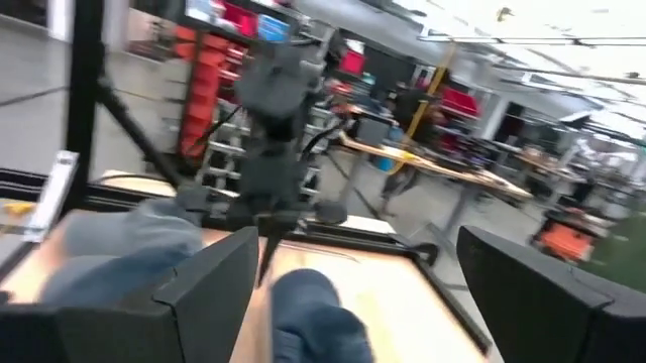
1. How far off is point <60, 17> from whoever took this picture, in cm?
roughly 435.2 centimetres
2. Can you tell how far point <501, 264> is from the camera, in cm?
roughly 8.2 centimetres
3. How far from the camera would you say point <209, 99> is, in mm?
roughly 2403 millimetres
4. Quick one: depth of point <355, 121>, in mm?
roughly 2443 millimetres
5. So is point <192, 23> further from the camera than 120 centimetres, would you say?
yes
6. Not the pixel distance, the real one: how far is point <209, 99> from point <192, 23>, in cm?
roughly 53.2 centimetres
